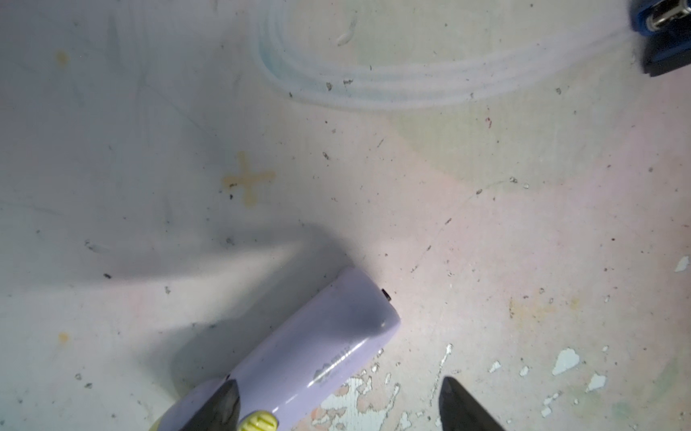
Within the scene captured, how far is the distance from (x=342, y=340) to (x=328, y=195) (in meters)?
0.063

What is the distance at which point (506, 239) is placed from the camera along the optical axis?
0.159 meters

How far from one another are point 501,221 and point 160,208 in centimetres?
17.7

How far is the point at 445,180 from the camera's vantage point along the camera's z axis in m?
0.146

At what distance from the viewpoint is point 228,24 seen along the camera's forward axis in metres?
0.117

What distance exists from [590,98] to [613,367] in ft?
0.572

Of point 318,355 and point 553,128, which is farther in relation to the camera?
point 553,128

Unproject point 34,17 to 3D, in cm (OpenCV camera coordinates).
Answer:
(-11.7, -7.0, 10.3)

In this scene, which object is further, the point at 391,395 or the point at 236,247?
the point at 391,395

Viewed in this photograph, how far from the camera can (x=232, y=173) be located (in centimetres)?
12.6

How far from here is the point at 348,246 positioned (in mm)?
142

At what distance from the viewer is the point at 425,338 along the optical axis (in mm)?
159

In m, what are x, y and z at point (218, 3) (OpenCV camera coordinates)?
(-0.053, -0.082, 0.115)

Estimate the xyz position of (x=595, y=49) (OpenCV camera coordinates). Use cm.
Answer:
(13.1, -8.2, 15.0)

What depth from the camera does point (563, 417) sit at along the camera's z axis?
191mm

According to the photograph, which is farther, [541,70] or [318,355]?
[541,70]

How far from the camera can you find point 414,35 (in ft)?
0.434

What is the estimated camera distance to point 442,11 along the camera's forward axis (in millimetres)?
133

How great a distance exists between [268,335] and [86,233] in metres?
0.094

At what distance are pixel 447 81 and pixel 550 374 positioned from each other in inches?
7.49

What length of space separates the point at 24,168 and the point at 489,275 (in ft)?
0.748
